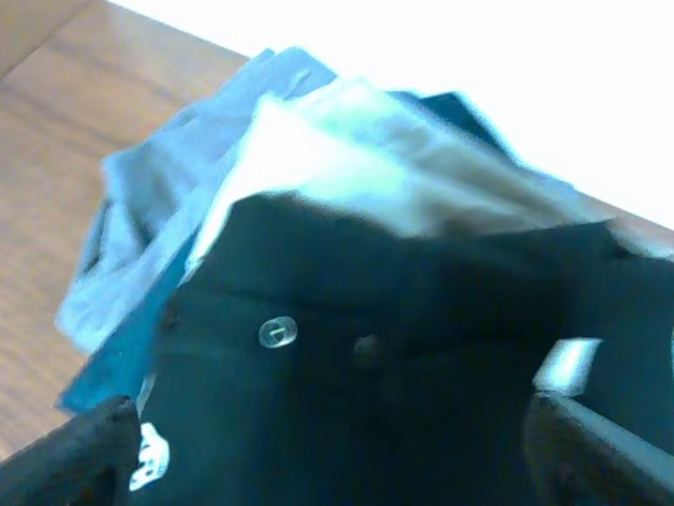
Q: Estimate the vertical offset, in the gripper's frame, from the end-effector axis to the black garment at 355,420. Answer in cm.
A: The gripper's vertical error to the black garment at 355,420, expressed in its own frame, is 7.5 cm down.
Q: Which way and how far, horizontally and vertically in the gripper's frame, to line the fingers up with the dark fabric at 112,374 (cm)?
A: Aligning the claw with the dark fabric at 112,374 in the gripper frame takes 12.3 cm left and 10.6 cm down.
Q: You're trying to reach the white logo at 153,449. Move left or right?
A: Left!
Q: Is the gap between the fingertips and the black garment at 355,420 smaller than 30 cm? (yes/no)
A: yes
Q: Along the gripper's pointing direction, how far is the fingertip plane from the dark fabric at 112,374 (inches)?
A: 5.3 in more.
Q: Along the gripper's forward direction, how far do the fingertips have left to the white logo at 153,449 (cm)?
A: Approx. 6.4 cm.
